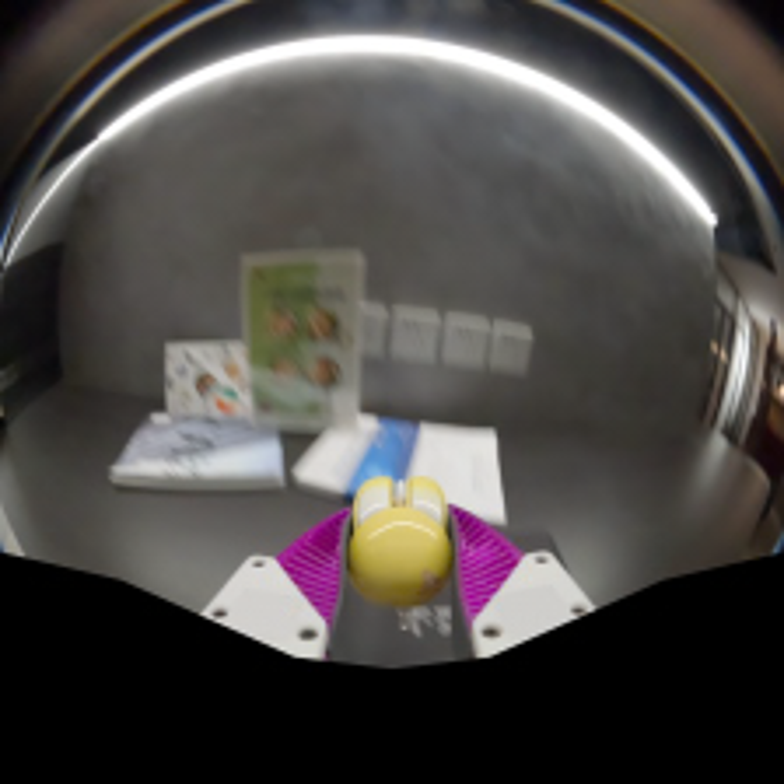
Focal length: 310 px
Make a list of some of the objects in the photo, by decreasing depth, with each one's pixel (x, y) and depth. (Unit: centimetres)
white wall socket: [512, 341], 59.9 cm
white wall socket: [467, 337], 59.3 cm
white wall socket: [414, 330], 58.4 cm
white wall socket: [372, 316], 57.0 cm
white patterned card: [201, 379], 54.7 cm
blue and white booklet: [463, 460], 49.8 cm
blue and white booklet: [169, 449], 40.8 cm

